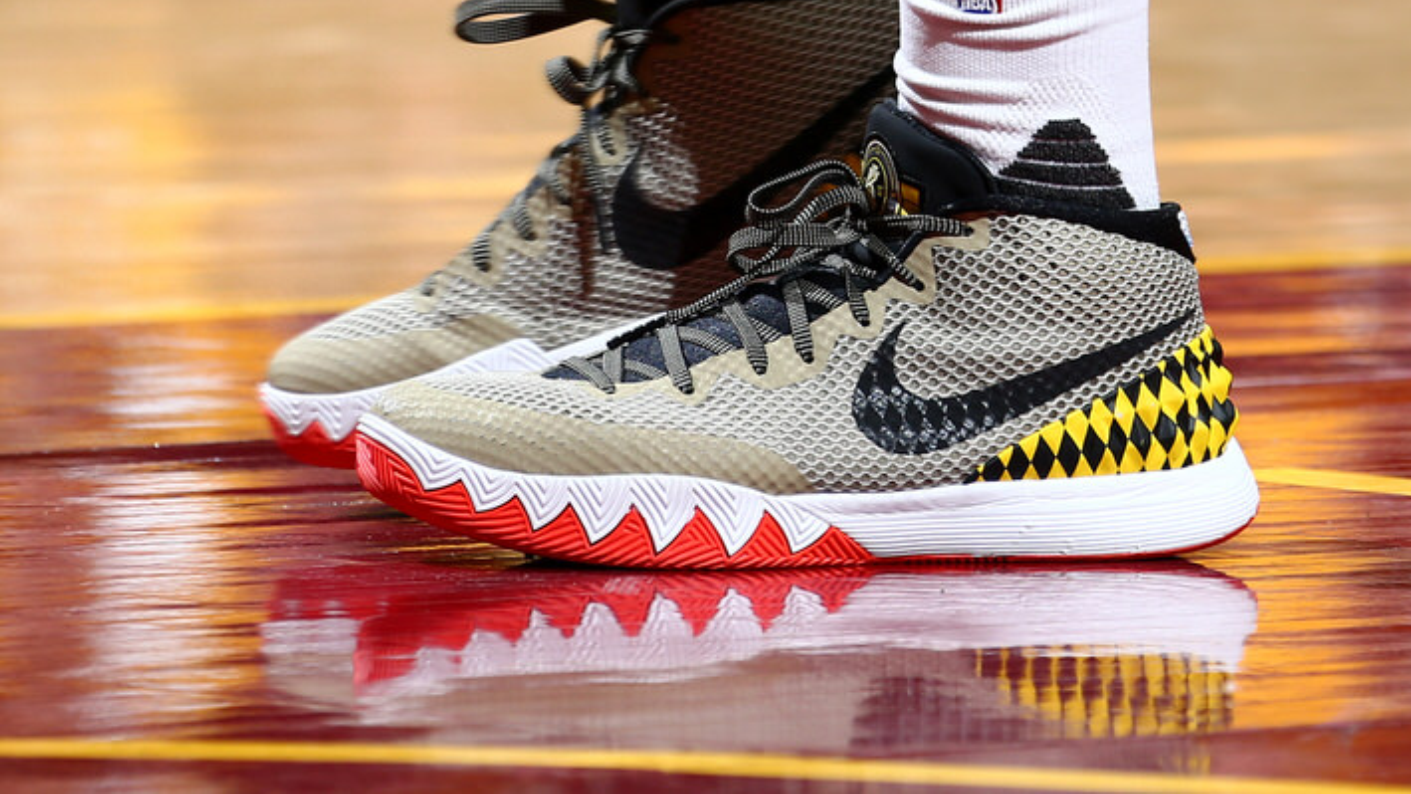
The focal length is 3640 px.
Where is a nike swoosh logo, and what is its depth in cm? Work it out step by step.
Position in the image: (980, 404)
Opposite edges: (856, 420), (1195, 313)
Size in pixels = sqrt((1195 - 856)**2 + (420 - 313)**2) = 355 px
True size ~ 12.5 cm
Depth = focal length * true size / size in pixels = 3640 * 12.5 / 355 = 128.2 cm
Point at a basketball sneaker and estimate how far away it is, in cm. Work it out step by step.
Position in the image: (858, 393)
Opposite edges: (365, 464), (1216, 345)
Size in pixels = sqrt((1216 - 365)**2 + (464 - 345)**2) = 859 px
True size ~ 30.3 cm
Depth = focal length * true size / size in pixels = 3640 * 30.3 / 859 = 128.4 cm
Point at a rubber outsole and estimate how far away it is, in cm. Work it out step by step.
Position in the image: (785, 522)
Opposite edges: (363, 482), (1246, 522)
Size in pixels = sqrt((1246 - 363)**2 + (522 - 482)**2) = 884 px
True size ~ 31.0 cm
Depth = focal length * true size / size in pixels = 3640 * 31.0 / 884 = 127.6 cm
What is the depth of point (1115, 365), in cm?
128.5
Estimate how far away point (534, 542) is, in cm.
127.6
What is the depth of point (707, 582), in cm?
126.4
